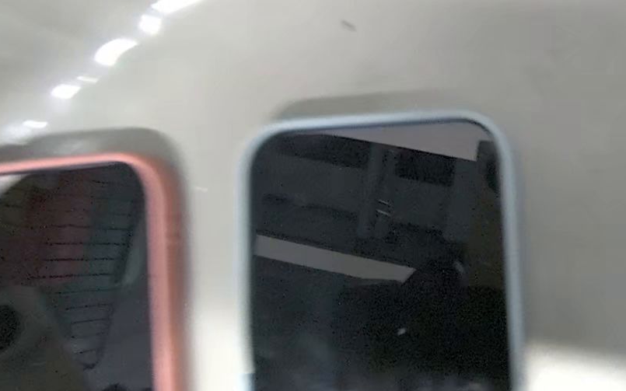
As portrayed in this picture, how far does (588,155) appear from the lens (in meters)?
0.122

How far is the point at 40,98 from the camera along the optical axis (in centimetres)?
17.7

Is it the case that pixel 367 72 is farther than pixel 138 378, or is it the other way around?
pixel 138 378

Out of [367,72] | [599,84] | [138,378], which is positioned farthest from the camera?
[138,378]

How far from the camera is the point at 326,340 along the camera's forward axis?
0.495 ft

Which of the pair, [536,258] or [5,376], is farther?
[5,376]

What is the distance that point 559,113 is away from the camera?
12.4 centimetres

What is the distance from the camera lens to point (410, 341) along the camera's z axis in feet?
0.466

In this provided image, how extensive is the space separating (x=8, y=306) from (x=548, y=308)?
0.492ft

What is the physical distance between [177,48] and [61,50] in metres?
0.031

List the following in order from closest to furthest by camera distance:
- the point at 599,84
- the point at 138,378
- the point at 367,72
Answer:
the point at 599,84 < the point at 367,72 < the point at 138,378

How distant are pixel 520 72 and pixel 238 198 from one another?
0.084 metres

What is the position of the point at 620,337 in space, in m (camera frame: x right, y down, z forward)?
(0.078, 0.035, 0.122)

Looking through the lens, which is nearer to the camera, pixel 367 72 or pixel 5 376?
pixel 367 72

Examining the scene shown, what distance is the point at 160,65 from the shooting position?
0.164m

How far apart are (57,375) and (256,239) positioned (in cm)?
6.5

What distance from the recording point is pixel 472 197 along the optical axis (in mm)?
133

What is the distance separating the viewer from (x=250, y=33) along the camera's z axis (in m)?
0.153

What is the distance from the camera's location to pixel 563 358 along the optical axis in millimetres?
128

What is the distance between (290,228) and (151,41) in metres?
0.064

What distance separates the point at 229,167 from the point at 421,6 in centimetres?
6.8

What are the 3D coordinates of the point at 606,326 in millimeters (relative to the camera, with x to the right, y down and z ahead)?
(75, 32, 123)

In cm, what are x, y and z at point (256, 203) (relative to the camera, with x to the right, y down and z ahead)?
(-1.4, 0.1, 15.6)
